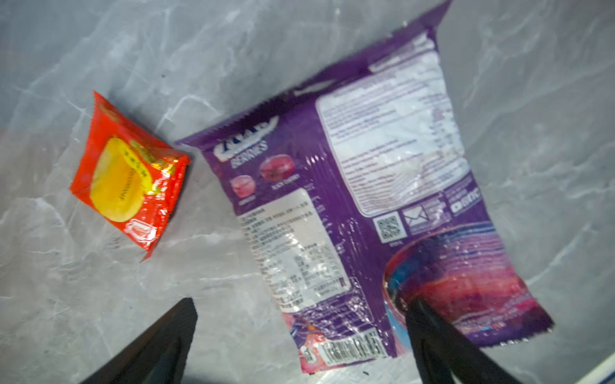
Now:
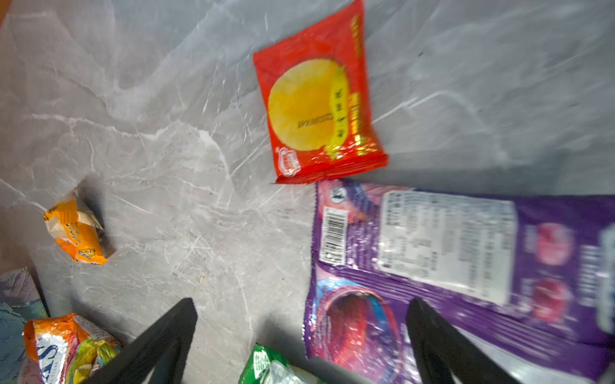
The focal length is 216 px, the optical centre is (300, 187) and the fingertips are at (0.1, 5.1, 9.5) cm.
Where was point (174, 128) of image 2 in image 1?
[16, 206]
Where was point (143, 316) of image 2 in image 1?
out of view
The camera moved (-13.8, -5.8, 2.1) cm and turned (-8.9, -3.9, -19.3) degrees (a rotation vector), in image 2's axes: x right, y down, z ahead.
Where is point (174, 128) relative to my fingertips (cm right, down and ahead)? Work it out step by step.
In image 1: (16, 206)
Lens distortion: small
With the camera's turn undone = (16, 206) rotated by (8.9, 3.9, 19.3) degrees = (59, 85)
Disparity in x = 59 - 174 = -115 px
Pixels from centre = 59 - 300 = -241 px
Depth = (focal length * move right - pixels from centre * move ahead) / disparity = (216 * (-13.8) - (-241) * 2.1) / (-115) = (-2980.8 - (-506.1)) / (-115) = -2474.7 / (-115) = 21.5 cm
Right of the camera ≈ -12.6 cm
Down from the camera ≈ -5.6 cm
Offset = (right, down, depth) - fingertips = (-12.6, -5.6, 21.5) - (0.1, 5.1, 9.5) = (-12.7, -10.7, 12.0) cm
Between the fingers? no
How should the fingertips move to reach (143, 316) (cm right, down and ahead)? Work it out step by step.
In image 1: out of view, so can't triangulate
Depth ≈ 25.3 cm
Right of the camera ≈ -18.5 cm
Down from the camera ≈ 14.1 cm
Offset = (right, down, depth) - fingertips = (-18.5, 14.1, 25.3) - (0.1, 5.1, 9.5) = (-18.6, 9.0, 15.8) cm
Between the fingers? no
